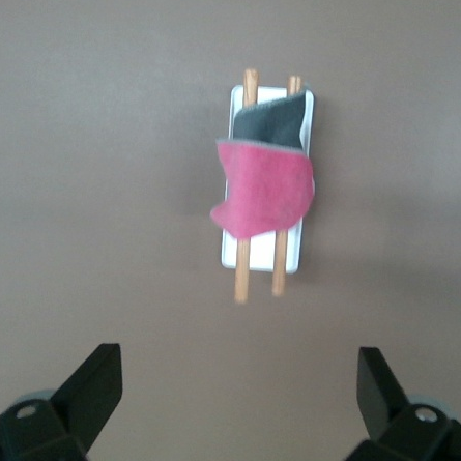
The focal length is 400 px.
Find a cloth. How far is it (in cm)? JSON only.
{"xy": [268, 176], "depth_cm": 41.7}
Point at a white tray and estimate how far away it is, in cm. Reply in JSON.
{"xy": [261, 249], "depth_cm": 52.5}
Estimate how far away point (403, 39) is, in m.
0.507
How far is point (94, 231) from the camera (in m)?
0.564
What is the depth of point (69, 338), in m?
0.591
